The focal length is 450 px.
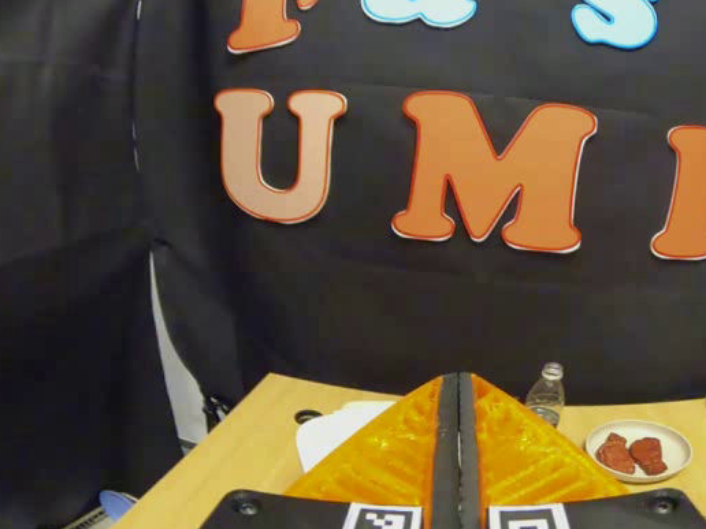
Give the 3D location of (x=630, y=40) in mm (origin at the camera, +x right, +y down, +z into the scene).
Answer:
(495, -462, 580)

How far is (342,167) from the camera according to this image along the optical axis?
81.7 centimetres

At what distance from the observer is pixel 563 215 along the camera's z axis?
0.717 m

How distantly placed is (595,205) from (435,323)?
1.335 ft

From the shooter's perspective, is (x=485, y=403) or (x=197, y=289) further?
(x=197, y=289)

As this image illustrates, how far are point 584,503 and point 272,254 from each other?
905 mm

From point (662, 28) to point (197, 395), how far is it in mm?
1537

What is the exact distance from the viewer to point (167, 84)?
0.886m

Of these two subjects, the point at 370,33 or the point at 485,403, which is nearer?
the point at 485,403

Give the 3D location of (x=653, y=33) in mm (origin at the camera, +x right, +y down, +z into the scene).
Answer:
(546, -483, 562)

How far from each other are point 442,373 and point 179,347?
696 millimetres

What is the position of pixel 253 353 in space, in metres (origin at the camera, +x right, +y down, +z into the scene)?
(-0.266, 0.268, 1.117)

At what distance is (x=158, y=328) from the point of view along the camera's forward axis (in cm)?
109.7

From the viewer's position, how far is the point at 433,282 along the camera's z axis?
835mm

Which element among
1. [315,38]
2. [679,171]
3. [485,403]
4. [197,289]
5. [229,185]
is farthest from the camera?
[197,289]

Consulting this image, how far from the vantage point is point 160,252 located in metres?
1.030

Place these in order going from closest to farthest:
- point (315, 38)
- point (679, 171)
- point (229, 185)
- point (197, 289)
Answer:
point (679, 171) < point (315, 38) < point (229, 185) < point (197, 289)

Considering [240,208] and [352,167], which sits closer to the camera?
[352,167]

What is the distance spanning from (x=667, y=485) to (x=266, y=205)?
37.88 inches

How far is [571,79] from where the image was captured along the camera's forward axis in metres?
0.640

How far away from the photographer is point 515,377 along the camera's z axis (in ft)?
2.787

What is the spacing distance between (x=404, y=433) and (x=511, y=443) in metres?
0.028

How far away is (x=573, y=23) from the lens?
0.604 m
